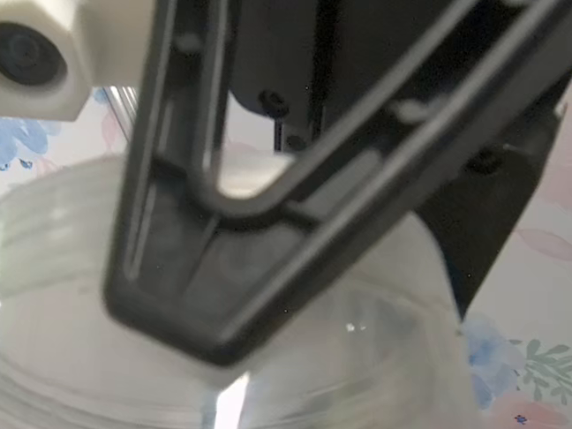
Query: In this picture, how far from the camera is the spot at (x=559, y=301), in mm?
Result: 680 millimeters
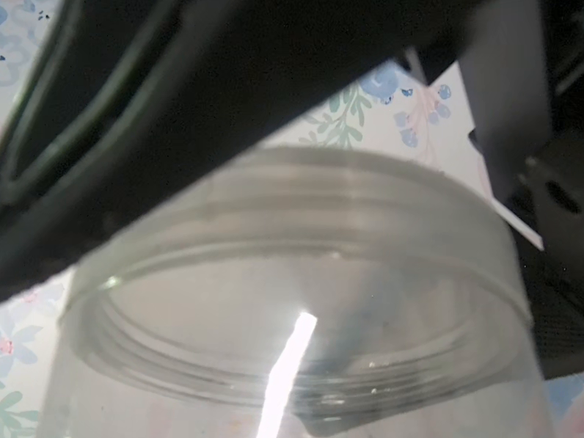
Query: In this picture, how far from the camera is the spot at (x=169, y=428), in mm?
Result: 51 millimeters
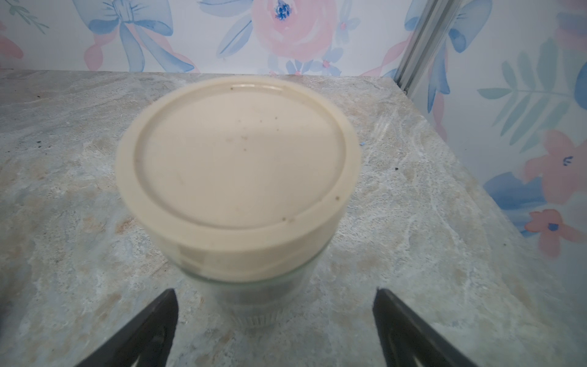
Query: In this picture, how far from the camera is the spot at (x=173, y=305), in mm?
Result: 91 millimeters
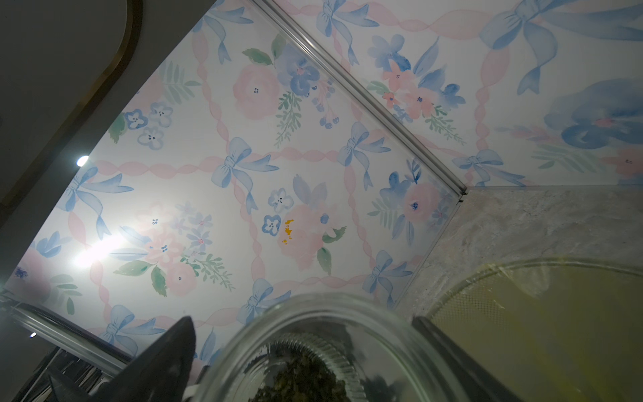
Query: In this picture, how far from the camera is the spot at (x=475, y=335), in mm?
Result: 272 millimeters
